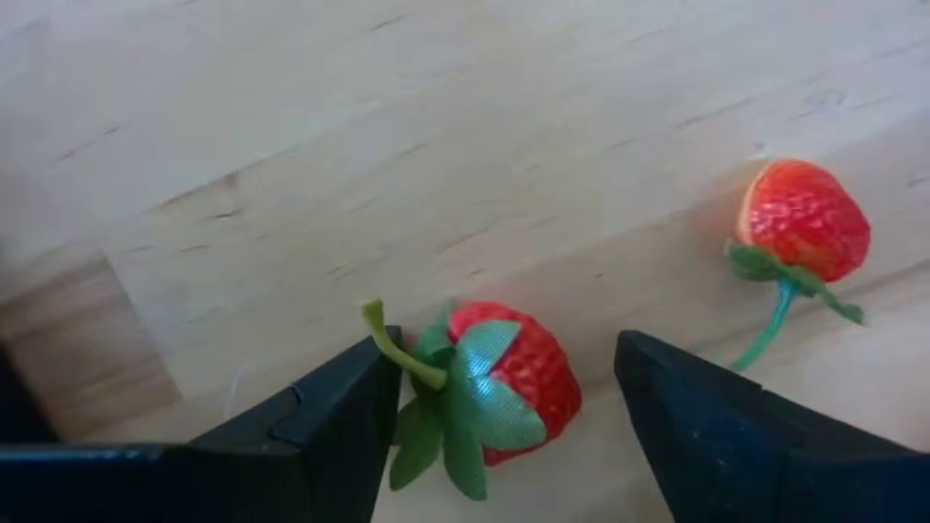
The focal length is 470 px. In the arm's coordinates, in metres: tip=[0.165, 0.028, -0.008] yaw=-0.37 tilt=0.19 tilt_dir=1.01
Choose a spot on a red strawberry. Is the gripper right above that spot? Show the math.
Red strawberry: at (502, 391)
Where the gripper would land: (512, 348)
Error right in the image ≈ -0.005 m
Error up in the image ≈ 0.000 m
Image right, in the arm's axes = (cos(yaw), sin(yaw)) = (cos(-0.37), sin(-0.37)) = (0.932, -0.362)
Image up, in the arm's axes = (-sin(yaw), cos(yaw)) = (0.362, 0.932)
Move = error right × image right + error up × image up = -0.005 × (0.932, -0.362) + 0.000 × (0.362, 0.932) = (-0.005, 0.002) m
New position = tip + move = (0.165, 0.028) + (-0.005, 0.002) = (0.160, 0.030) m
Length of the move = √((-0.005)² + 0.002²) = 0.005 m
Lined up (within 0.02 m)? 0.005 < 0.02, so yes
